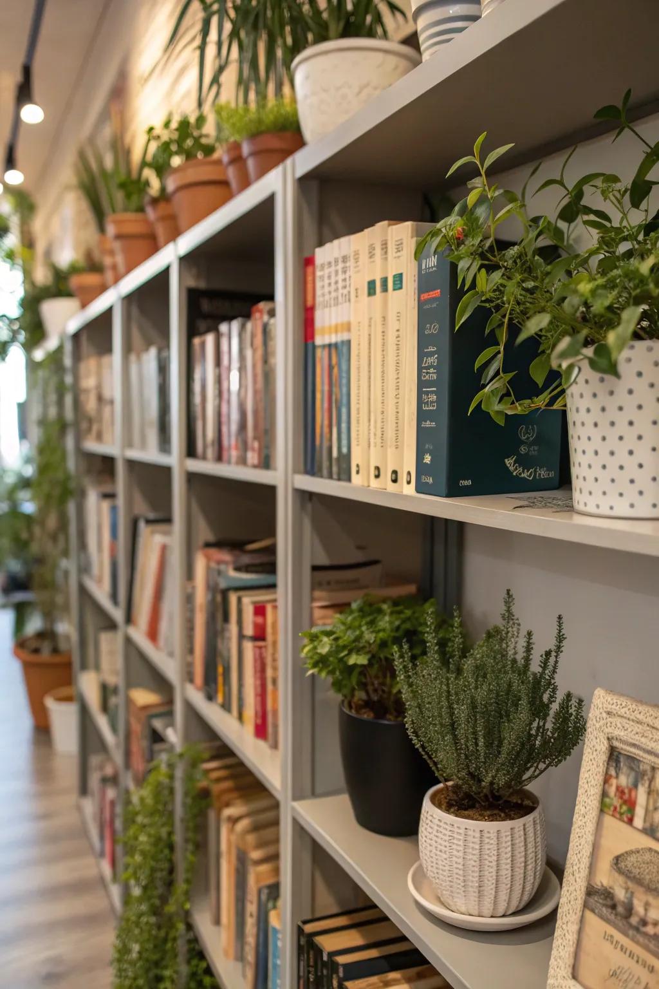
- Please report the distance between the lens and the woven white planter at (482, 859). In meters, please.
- About 1.235 meters.
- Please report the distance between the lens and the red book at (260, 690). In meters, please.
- About 1.730 meters.
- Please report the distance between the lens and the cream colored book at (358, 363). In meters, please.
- About 1.388 meters.
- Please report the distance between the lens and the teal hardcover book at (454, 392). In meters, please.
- About 1.231 meters.
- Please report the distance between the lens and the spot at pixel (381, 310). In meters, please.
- About 1.339 meters.
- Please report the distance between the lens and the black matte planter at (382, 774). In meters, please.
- About 1.415 meters.
